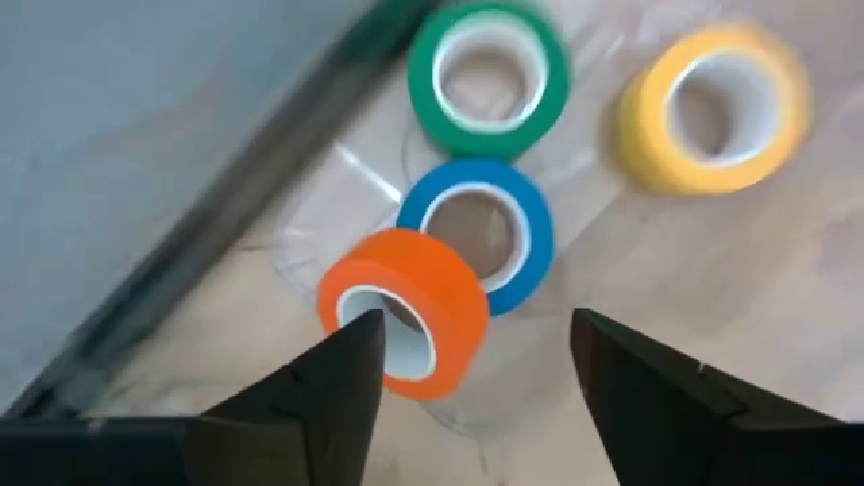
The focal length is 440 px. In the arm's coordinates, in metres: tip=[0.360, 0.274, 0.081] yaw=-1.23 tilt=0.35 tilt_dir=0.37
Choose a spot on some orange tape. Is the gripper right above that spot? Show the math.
Orange tape: at (407, 328)
Going straight down, the gripper lands at: (468, 306)
Offset right in the image ~ -0.022 m
Offset up in the image ~ -0.010 m
Image right, in the arm's axes = (cos(yaw), sin(yaw)) = (cos(-1.23), sin(-1.23)) = (0.334, -0.942)
Image up, in the arm's axes = (-sin(yaw), cos(yaw)) = (0.942, 0.334)
Move = offset right * image right + offset up * image up = -0.022 * (0.334, -0.942) + (-0.010) * (0.942, 0.334) = (-0.017, 0.017) m
New position = tip + move = (0.360, 0.274) + (-0.017, 0.017) = (0.343, 0.291) m
Length of the move = sqrt((-0.017)**2 + 0.017**2) = 0.024 m
Lined up (within 0.02 m)? 0.024 >= 0.02, so no
